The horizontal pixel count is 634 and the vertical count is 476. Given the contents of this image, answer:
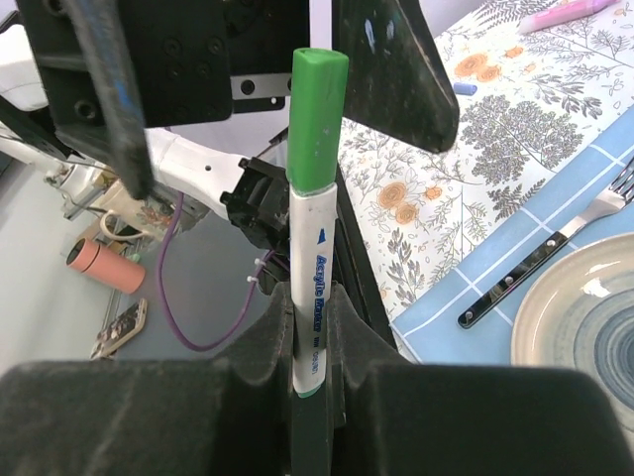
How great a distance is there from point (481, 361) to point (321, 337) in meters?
0.248

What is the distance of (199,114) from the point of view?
14.6 centimetres

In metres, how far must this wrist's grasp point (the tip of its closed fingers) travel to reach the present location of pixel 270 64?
0.095

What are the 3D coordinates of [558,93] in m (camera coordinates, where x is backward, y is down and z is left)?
(-0.419, -0.162, -0.262)

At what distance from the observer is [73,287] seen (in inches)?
90.31

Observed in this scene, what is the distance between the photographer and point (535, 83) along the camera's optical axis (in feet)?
1.456

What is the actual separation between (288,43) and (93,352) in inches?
30.85

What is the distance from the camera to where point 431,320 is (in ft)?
1.201

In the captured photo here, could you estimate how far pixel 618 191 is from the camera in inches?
12.81

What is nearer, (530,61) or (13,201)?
(530,61)

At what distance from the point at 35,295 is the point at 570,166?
2544 millimetres

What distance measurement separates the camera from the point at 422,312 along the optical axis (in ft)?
1.232

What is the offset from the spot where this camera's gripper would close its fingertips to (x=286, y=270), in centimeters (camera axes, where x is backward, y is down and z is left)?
(-39.2, 1.9, 4.1)

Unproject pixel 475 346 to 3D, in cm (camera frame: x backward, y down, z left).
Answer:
(-33.1, 8.9, -13.5)

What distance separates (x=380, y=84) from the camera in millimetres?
122

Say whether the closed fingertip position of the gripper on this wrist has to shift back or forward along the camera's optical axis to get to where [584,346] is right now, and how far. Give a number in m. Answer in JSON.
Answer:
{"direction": "forward", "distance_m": 0.129}

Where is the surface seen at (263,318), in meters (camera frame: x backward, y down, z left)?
(-0.105, 0.021, 0.015)

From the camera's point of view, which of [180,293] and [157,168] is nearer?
[157,168]

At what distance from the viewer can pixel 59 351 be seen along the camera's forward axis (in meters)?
2.107

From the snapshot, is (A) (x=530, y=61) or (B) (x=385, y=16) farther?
(A) (x=530, y=61)

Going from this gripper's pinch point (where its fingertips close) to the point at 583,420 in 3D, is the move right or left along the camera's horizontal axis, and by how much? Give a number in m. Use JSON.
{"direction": "right", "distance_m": 0.023}

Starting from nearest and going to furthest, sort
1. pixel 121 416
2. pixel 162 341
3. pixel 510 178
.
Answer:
pixel 121 416, pixel 510 178, pixel 162 341

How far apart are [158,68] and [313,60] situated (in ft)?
0.265

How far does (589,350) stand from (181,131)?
2.228ft

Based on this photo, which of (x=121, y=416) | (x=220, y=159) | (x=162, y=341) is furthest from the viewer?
(x=162, y=341)

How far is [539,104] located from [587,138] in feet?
0.255

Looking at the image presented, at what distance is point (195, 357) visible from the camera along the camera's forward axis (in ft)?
1.865
